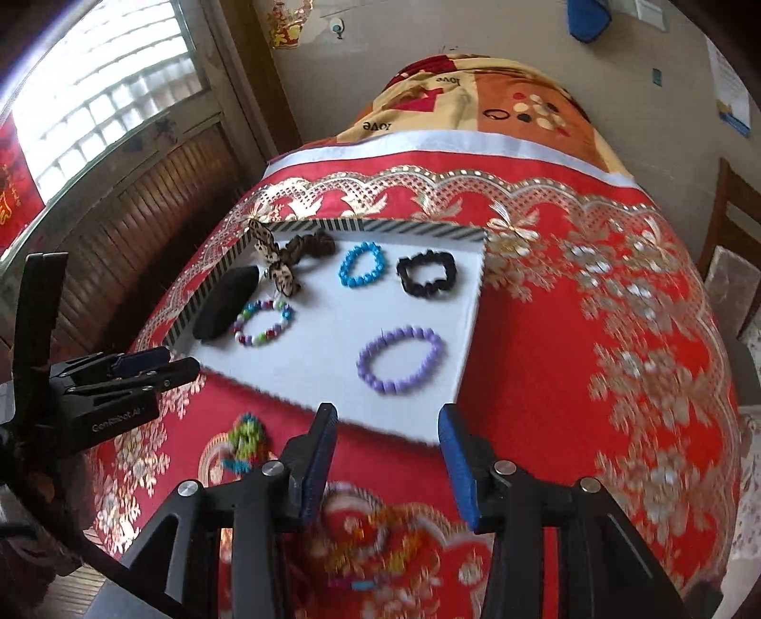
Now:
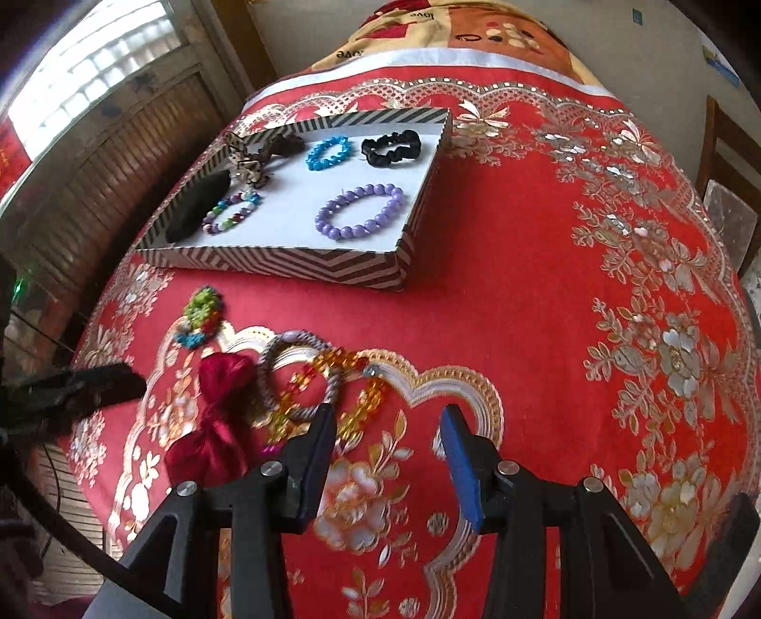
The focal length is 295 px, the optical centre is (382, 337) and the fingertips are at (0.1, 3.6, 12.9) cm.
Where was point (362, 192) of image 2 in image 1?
[401, 334]
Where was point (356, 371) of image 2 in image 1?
[402, 525]
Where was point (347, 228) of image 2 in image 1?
[390, 382]
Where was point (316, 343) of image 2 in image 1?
[367, 498]
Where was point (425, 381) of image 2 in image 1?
[456, 533]
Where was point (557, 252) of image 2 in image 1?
[574, 409]
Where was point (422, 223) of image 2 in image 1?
[460, 384]
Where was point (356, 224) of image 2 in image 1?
[398, 380]
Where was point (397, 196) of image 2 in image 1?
[436, 347]
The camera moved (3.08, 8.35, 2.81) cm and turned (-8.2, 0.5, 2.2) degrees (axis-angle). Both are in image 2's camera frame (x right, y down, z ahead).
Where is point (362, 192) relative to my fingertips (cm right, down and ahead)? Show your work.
Match in image 1: (401, 334)
Lens distortion: too large to triangulate
Estimated depth ~ 22.9 cm
Right of the camera ~ -1.8 cm
Down from the camera ~ -12.4 cm
From the fingertips = (right, down, depth) - fingertips = (-1.8, -12.4, 22.9) - (0.1, 3.6, 12.9) = (-1.9, -16.0, 10.0) cm
Between the fingers? no
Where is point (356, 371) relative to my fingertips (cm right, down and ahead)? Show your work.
Match in image 1: (402, 525)
Lens distortion: too large to triangulate
Estimated depth ~ 16.6 cm
Right of the camera = (x - centre x) * depth / focal length = (356 - 382) * 16.6 / 295 = -1.5 cm
Down from the camera = (y - centre y) * depth / focal length = (371 - 337) * 16.6 / 295 = 1.9 cm
From the fingertips = (right, down, depth) - fingertips = (-1.5, 1.9, 16.6) - (0.1, 3.6, 12.9) = (-1.6, -1.7, 3.7) cm
Between the fingers? no
